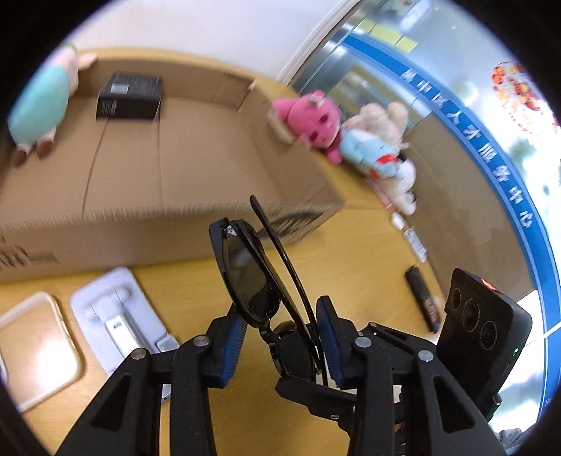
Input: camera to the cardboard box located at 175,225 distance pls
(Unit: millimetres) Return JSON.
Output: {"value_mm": 126}
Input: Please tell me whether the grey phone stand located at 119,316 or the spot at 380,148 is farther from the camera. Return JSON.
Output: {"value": "spot at 380,148"}
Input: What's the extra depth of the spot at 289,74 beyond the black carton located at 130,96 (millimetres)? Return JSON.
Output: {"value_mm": 610}
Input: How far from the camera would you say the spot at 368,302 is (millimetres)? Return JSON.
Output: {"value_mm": 303}
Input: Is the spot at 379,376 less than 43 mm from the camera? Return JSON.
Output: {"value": false}
